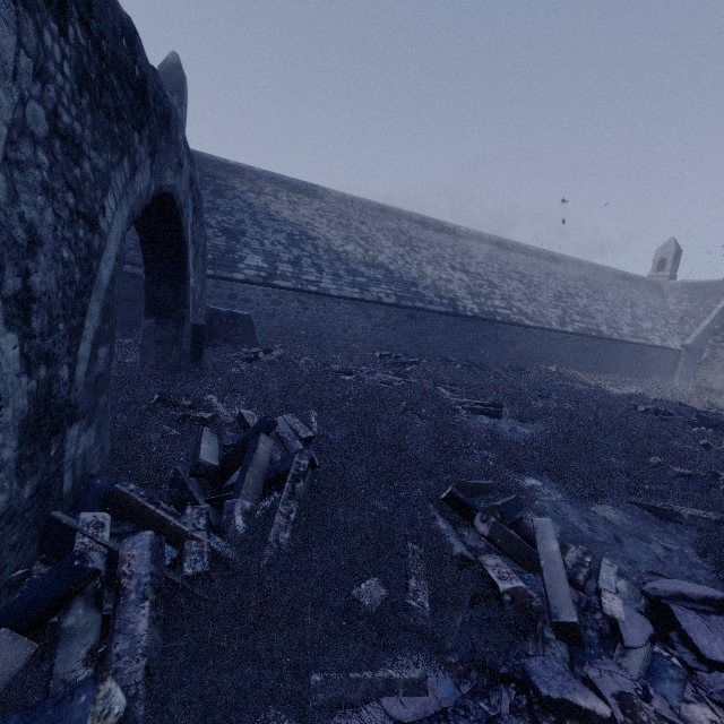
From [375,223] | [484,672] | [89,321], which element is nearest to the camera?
[484,672]

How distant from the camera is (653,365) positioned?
2616 cm

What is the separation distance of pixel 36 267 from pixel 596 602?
16.3 ft

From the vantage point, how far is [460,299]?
19.7 m

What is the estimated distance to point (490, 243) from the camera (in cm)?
2614

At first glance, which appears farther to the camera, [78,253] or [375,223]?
[375,223]

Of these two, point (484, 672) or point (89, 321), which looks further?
point (89, 321)

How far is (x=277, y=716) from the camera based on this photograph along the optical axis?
70.6 inches

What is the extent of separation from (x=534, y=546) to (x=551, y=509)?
45.9 inches

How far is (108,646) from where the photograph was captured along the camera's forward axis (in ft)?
6.59

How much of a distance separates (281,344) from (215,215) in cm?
694

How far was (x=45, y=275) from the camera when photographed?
2.24 m

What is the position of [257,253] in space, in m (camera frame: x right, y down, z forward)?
(-4.55, -4.70, 15.74)

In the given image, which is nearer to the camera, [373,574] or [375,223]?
[373,574]

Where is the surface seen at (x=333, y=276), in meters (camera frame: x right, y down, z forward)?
(-1.33, -3.95, 16.75)

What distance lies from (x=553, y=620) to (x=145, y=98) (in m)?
5.88

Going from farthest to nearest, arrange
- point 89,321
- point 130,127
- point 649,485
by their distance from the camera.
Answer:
point 649,485 > point 130,127 > point 89,321

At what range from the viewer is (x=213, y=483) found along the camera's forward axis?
162 inches

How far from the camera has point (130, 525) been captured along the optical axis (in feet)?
10.6

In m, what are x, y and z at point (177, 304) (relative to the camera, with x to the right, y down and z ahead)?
(-3.93, -1.21, 7.69)

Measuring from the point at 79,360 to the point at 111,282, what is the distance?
88 cm

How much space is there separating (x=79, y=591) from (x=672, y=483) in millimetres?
8290

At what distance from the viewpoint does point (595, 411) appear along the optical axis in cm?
1073
